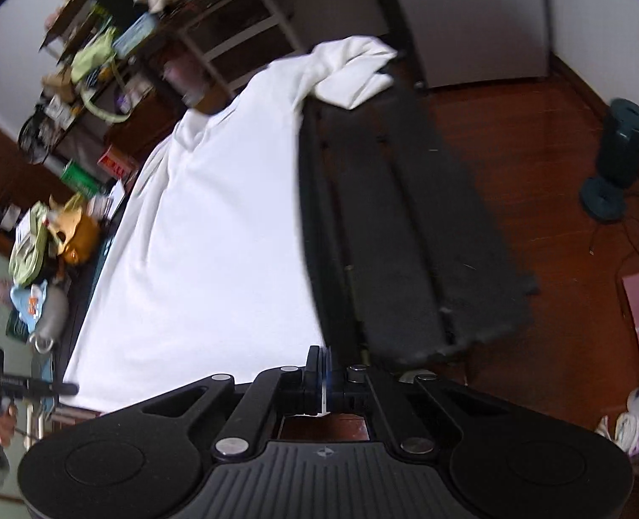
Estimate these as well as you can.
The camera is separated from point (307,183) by 12.1 inches.
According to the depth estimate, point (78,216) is 19.3 inches from the camera.
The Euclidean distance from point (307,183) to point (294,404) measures 9.8 inches.
